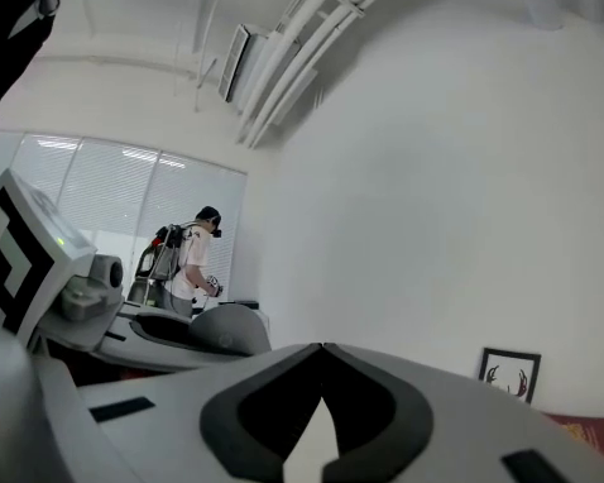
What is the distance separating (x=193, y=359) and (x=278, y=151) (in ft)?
9.129

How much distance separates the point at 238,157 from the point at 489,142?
2576 millimetres

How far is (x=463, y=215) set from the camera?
459 mm

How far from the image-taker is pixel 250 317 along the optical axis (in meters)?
0.139

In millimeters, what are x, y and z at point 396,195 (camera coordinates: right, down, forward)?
(378, -192, 707)

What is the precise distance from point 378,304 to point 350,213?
18.75 inches

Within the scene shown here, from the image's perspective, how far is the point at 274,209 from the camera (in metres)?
2.081

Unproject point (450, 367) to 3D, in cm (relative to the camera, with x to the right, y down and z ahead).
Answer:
(43.1, 37.2, 39.3)

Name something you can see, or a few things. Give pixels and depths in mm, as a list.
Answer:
- mouse (231, 328): 131 mm

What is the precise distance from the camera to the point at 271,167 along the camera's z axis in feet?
8.351

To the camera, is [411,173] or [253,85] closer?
[411,173]

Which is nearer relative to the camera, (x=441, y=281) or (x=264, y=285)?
(x=441, y=281)

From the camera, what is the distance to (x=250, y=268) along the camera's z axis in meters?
2.274

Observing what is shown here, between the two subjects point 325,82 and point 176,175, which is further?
point 176,175

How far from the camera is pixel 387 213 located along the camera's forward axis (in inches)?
28.92

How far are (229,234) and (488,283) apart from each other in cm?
235.6

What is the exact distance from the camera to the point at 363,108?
99.5 cm

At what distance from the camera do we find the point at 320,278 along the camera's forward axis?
1091mm
